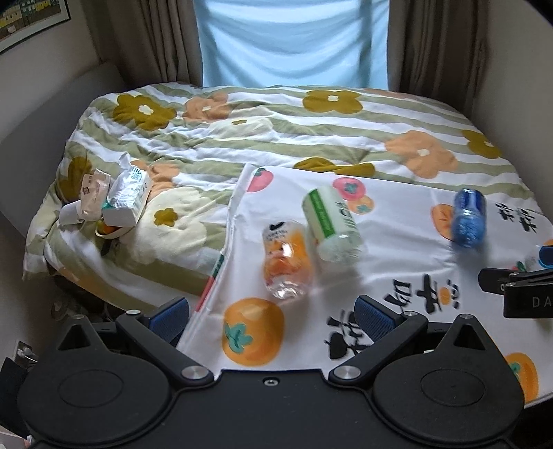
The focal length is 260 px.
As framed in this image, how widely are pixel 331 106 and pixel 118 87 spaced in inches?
49.93

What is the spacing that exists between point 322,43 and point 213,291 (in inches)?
59.36

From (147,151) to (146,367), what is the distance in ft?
3.448

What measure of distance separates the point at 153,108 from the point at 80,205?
2.118 ft

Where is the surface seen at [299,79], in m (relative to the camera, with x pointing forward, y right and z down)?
(1.342, 0.170, -0.972)

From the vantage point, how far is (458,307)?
11.07 inches

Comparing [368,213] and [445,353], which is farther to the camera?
[368,213]

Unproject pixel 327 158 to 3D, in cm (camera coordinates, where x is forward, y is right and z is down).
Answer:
(79.2, 17.9, -26.4)

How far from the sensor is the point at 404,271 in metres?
0.328

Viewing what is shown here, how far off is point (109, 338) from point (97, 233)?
30.55 inches

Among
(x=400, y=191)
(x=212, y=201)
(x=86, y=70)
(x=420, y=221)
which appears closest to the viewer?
(x=420, y=221)

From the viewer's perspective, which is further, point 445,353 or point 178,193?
point 178,193

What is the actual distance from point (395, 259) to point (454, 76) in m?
1.436

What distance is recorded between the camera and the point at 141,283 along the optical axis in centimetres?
64.9

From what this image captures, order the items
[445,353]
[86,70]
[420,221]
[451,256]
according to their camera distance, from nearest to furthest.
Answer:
[445,353] → [451,256] → [420,221] → [86,70]

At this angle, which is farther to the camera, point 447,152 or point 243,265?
point 447,152

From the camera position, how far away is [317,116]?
0.939 m

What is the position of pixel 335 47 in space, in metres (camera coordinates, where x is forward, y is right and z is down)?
(1.150, 0.370, -1.117)

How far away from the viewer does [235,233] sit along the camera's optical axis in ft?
1.297

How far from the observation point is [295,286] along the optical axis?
0.300 m

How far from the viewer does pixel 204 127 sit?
1.014 meters

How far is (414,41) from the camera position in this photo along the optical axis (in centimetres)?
90.6

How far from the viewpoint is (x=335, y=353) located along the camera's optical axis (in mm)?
278
